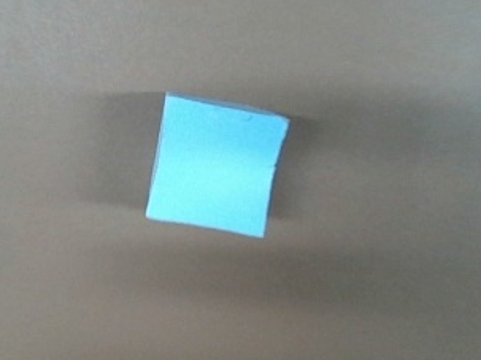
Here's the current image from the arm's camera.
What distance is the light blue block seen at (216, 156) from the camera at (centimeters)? 28.8 cm
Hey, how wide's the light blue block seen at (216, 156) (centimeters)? 5.6 cm
